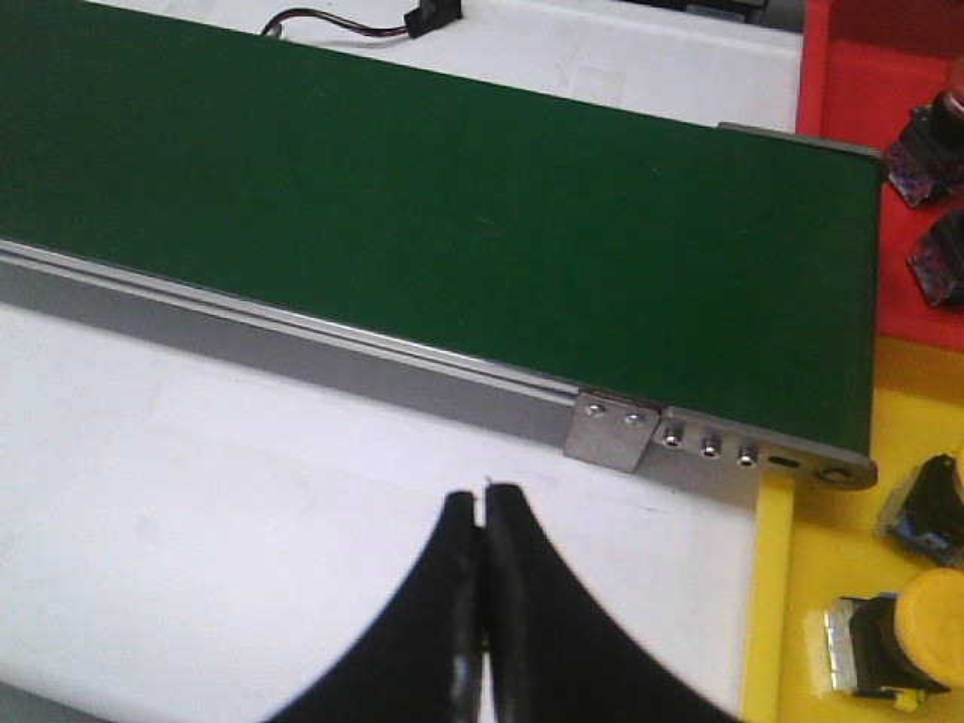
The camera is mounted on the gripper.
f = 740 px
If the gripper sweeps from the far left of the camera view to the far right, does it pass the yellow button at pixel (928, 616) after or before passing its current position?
after
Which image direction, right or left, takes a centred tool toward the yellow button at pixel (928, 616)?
right
